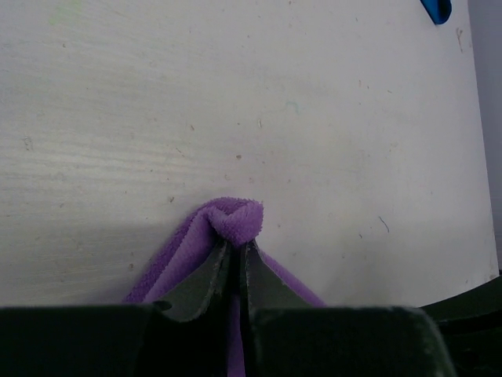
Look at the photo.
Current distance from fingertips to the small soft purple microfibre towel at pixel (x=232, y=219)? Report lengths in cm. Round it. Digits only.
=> 2
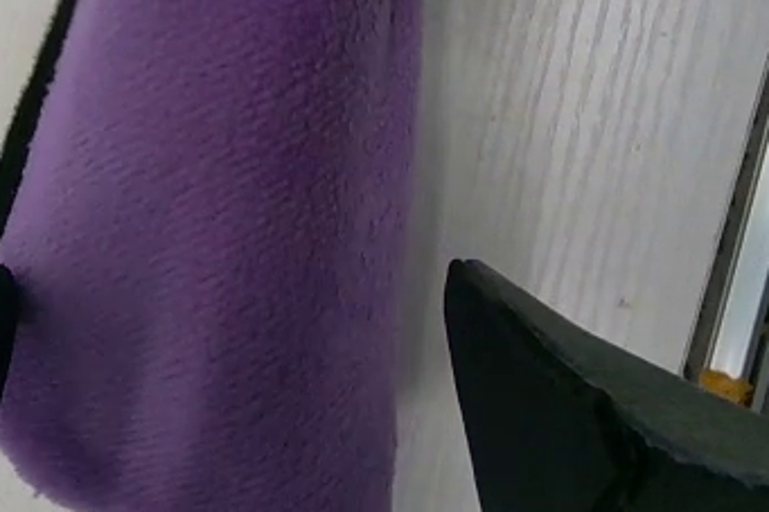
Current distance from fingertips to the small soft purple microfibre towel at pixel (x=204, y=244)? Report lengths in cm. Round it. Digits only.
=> 2
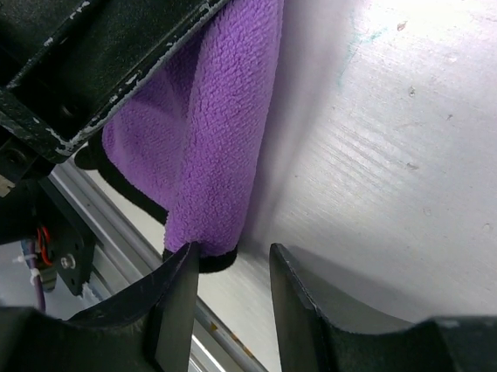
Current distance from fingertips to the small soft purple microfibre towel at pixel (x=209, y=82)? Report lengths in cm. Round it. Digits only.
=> 7
